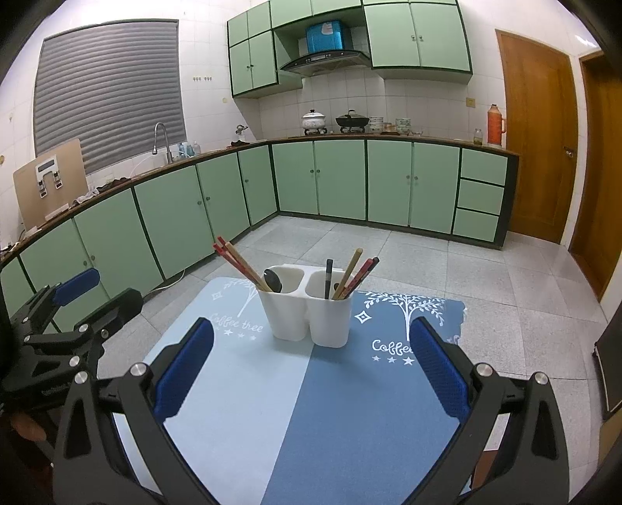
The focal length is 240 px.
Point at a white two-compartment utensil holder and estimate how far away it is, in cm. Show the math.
Location: (299, 311)
Endpoints: (260, 299), (351, 310)
Size in pixels = √((351 − 260)² + (310 − 299)²) = 92 px
Real size ≈ 14.2 cm
Depth = focal length × real size ÷ size in pixels = 240 × 14.2 ÷ 92 = 37.0 cm
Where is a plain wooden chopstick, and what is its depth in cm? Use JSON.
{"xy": [338, 291], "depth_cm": 31.5}
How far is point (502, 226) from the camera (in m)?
1.370
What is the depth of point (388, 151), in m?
1.601
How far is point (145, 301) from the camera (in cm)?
132.3
